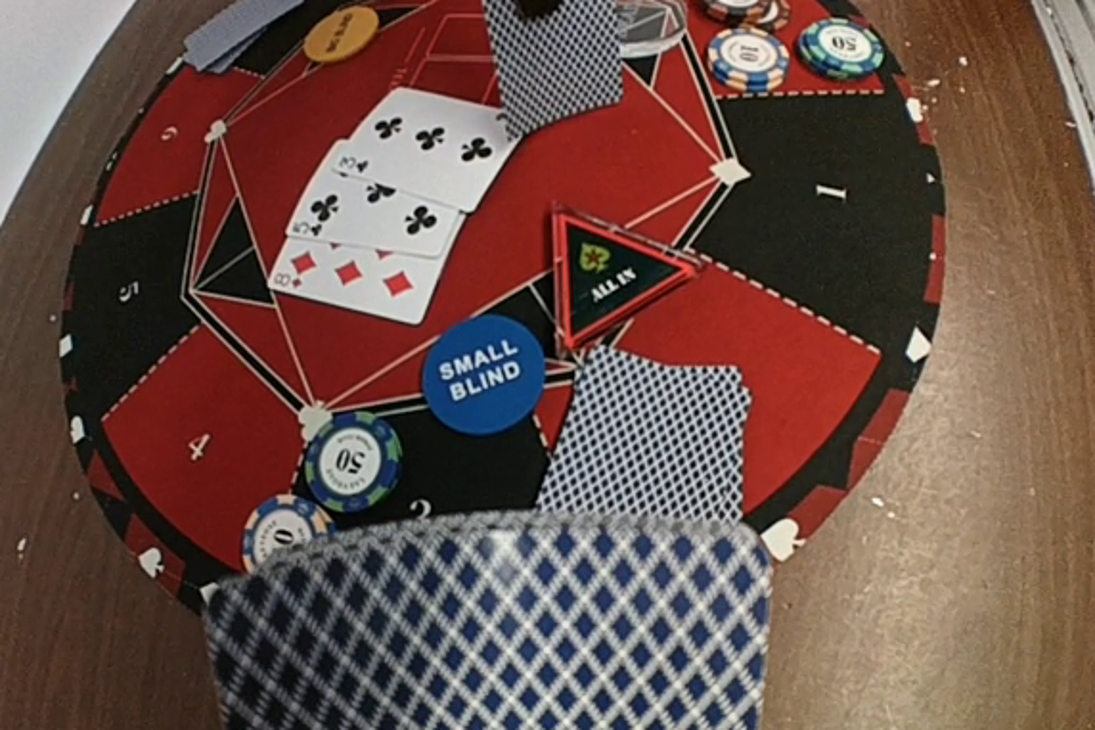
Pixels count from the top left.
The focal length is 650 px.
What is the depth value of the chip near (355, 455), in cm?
The depth is 24.4 cm.
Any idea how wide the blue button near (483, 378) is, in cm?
I'd put it at 4.8 cm.
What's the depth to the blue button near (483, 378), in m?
Close to 0.246 m.
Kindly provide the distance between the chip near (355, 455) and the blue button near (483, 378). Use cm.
Close to 5.8 cm.
